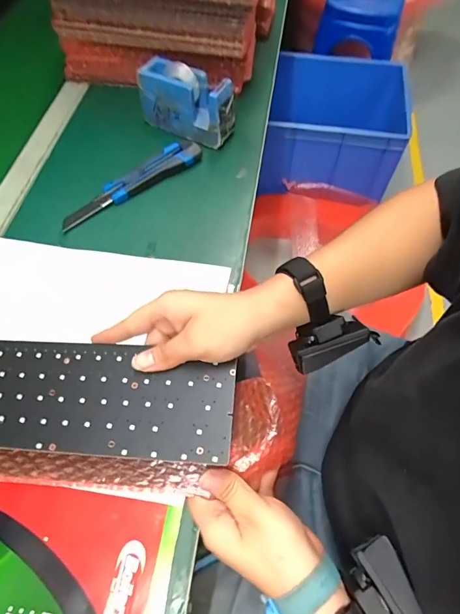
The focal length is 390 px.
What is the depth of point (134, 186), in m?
0.497
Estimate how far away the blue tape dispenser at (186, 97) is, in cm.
54.6
